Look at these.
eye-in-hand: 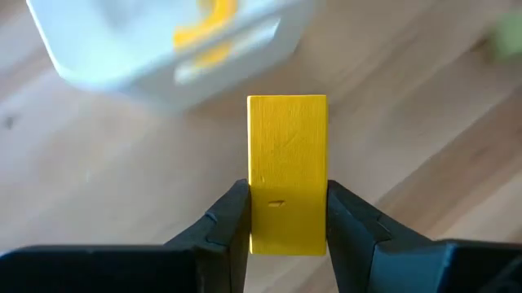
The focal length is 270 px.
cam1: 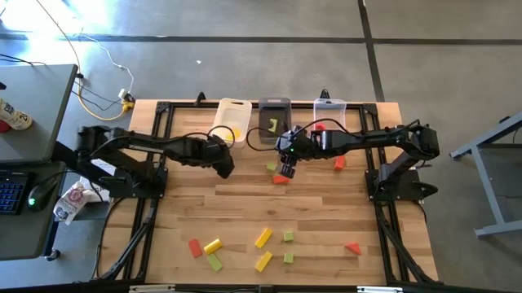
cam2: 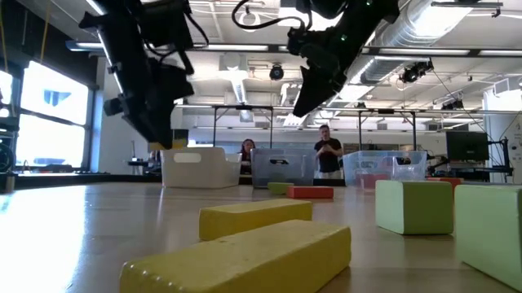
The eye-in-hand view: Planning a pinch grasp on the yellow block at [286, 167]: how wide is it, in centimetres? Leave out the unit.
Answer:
2.8
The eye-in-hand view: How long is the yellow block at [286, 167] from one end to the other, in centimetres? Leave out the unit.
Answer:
5.8
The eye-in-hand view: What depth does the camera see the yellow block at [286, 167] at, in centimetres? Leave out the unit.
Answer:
9.4
